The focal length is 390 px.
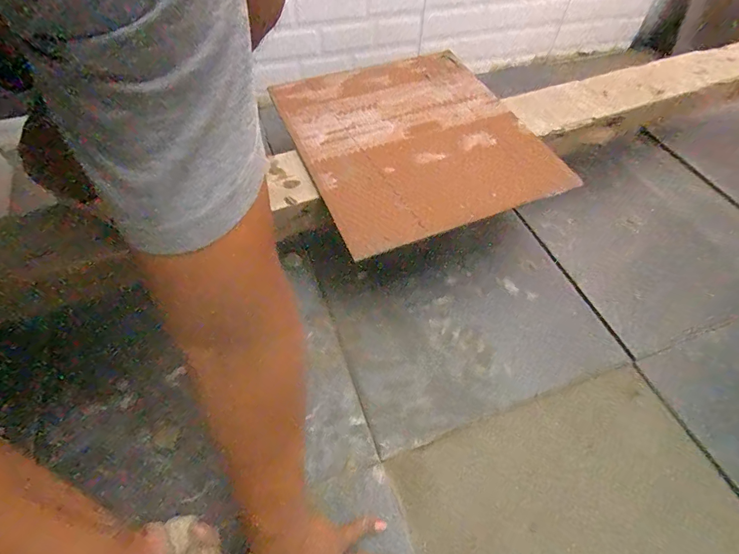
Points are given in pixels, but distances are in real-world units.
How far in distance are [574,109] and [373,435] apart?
23.44 inches

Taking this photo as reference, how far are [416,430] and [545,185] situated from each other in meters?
0.375

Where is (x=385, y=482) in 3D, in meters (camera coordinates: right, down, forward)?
(0.019, 0.243, 0.458)

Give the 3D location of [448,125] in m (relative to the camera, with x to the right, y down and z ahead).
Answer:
(0.125, -0.239, 0.608)

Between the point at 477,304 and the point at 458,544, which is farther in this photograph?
the point at 477,304

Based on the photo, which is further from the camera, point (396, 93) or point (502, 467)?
point (396, 93)

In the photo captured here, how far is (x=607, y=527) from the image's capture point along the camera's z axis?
43.9cm

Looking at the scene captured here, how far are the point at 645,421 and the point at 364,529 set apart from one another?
0.381 meters

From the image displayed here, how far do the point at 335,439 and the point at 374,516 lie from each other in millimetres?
96

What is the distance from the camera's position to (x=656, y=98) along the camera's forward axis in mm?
696

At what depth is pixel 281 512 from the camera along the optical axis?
0.397 meters

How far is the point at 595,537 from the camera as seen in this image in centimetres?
43.5

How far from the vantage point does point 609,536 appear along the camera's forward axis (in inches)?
17.12

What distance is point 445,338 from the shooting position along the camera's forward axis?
1.829ft

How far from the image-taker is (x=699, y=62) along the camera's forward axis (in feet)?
2.409

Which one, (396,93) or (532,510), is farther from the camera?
(396,93)

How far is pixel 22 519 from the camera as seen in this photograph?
0.275 metres

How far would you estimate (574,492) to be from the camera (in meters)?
0.457

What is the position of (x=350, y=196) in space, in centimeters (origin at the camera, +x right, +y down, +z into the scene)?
(-2.6, -10.9, 52.2)

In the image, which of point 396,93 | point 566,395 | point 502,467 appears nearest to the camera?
point 502,467

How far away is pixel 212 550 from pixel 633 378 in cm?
54.5

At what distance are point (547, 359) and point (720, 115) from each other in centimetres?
71.1

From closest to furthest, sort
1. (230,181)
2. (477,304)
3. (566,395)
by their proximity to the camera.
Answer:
(230,181) < (566,395) < (477,304)
